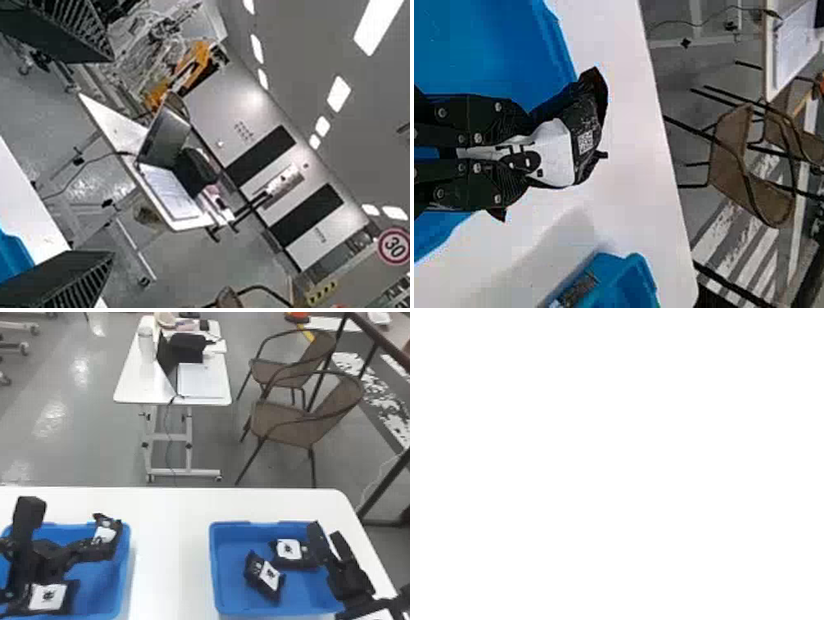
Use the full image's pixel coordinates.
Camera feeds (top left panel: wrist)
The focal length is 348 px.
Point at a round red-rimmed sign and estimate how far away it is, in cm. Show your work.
Position in the image: (394, 246)
Opposite edges: (397, 227), (397, 264)
Size in the image = 264 - 227 = 37 px
Real size ~ 47.4 cm
Distance from the camera = focal length * real size / size in the image = 348 * 47.4 / 37 = 445.8 cm
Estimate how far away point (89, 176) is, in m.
2.760
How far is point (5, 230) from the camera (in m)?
0.393
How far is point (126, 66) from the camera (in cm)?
520.1
